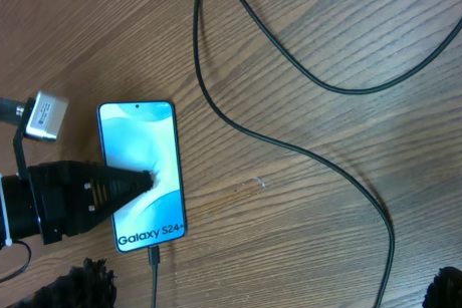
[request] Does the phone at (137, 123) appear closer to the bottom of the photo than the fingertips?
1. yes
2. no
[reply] 2. no
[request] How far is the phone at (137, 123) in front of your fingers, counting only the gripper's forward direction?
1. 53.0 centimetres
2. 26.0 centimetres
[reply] 2. 26.0 centimetres
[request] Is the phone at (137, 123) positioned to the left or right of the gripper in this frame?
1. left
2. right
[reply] 1. left
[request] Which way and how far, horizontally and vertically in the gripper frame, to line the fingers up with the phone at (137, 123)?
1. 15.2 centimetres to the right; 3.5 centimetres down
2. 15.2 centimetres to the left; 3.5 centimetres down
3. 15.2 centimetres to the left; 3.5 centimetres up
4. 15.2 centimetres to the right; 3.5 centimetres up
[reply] 2. 15.2 centimetres to the left; 3.5 centimetres down
